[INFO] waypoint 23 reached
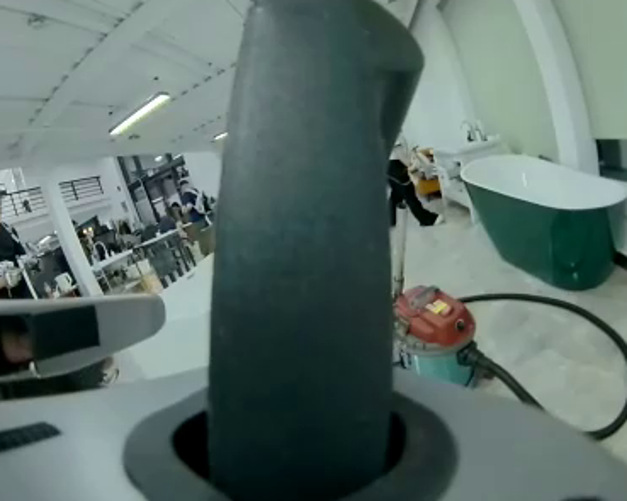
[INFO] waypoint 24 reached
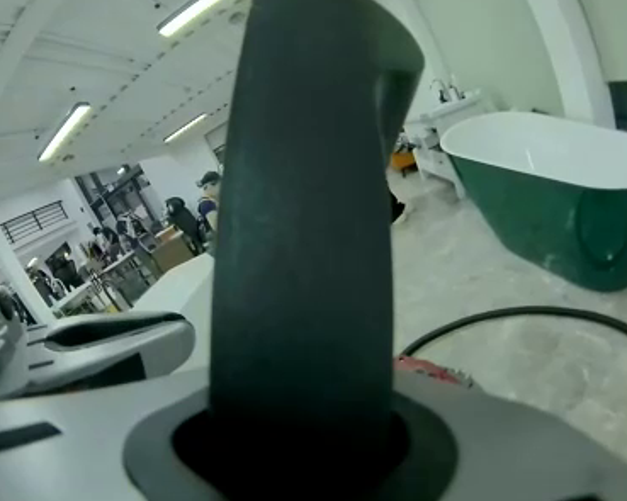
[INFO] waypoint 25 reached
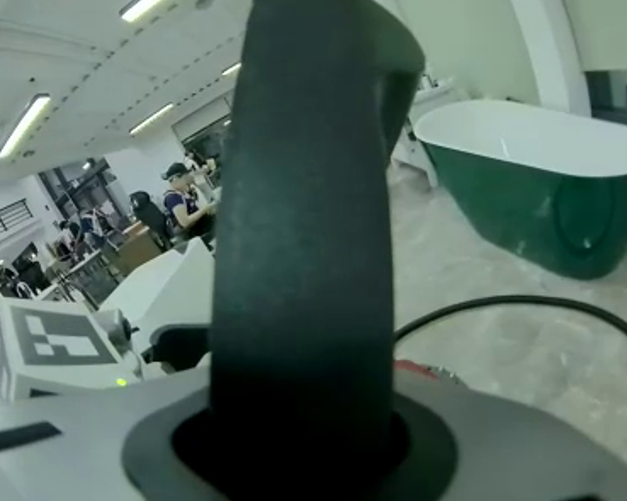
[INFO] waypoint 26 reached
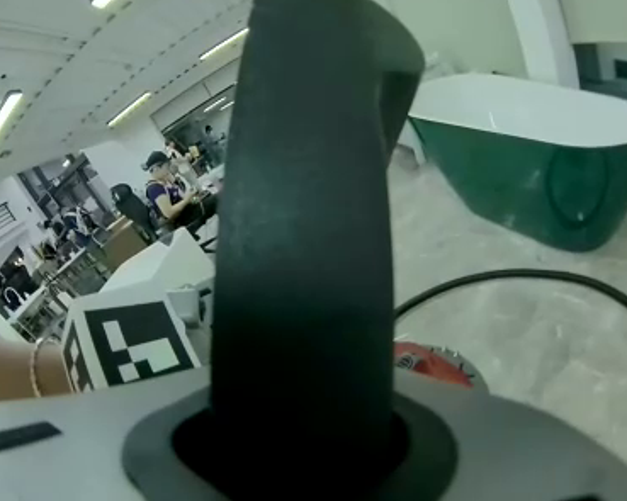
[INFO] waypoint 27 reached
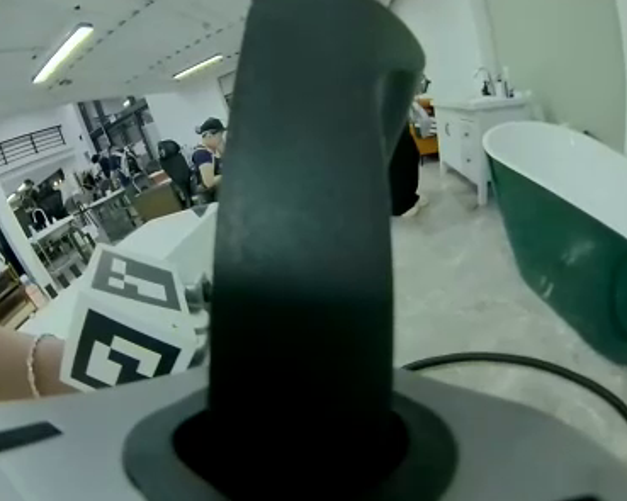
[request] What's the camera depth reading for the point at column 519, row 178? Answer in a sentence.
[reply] Seen from the camera, the point at column 519, row 178 lies at a depth of 2.9 ft.
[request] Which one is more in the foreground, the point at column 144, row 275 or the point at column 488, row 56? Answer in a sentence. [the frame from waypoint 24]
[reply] From the camera's viewpoint, the closer of the point at column 144, row 275 and the point at column 488, row 56 is the point at column 488, row 56.
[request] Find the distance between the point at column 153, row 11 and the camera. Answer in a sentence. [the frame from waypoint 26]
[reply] The z-distance from the camera to the point at column 153, row 11 is 6.6 ft.
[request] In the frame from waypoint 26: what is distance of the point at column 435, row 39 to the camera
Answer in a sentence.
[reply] Relative to the camera, the point at column 435, row 39 sits at a depth of 5.5 ft.
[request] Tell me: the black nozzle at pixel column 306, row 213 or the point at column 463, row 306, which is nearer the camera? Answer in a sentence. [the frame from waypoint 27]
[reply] From the camera's viewpoint, the closer of the black nozzle at pixel column 306, row 213 and the point at column 463, row 306 is the black nozzle at pixel column 306, row 213.
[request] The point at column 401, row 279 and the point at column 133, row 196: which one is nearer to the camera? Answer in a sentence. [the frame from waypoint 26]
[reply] Of the point at column 133, row 196 and the point at column 401, row 279, the one nearer the lens is the point at column 401, row 279.
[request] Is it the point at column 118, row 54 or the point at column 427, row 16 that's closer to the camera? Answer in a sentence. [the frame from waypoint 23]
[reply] Of the point at column 118, row 54 and the point at column 427, row 16, the lower depth value goes to the point at column 118, row 54.
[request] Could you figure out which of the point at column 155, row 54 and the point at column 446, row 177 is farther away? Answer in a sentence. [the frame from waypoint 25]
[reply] Seen from the camera, of the point at column 155, row 54 and the point at column 446, row 177 the further one is the point at column 155, row 54.
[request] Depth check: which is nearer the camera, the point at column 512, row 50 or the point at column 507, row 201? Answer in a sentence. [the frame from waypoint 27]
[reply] Weighing the point at column 512, row 50 against the point at column 507, row 201 for camera distance, the nearer is the point at column 507, row 201.
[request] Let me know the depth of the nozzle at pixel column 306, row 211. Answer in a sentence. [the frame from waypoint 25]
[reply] The photo places the nozzle at pixel column 306, row 211 at a depth of 0.2 ft.
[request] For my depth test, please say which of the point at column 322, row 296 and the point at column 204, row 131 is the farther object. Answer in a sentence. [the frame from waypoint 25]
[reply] Of the point at column 322, row 296 and the point at column 204, row 131, the more distant from the viewpoint is the point at column 204, row 131.
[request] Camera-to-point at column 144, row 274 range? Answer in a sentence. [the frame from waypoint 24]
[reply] Seen from the camera, the point at column 144, row 274 lies at a depth of 15.2 ft.
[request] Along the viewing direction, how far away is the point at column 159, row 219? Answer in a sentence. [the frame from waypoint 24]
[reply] The camera is separated from the point at column 159, row 219 by 19.6 ft.
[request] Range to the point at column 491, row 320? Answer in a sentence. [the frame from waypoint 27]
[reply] Judging by eye, the point at column 491, row 320 is 3.4 ft from the camera.
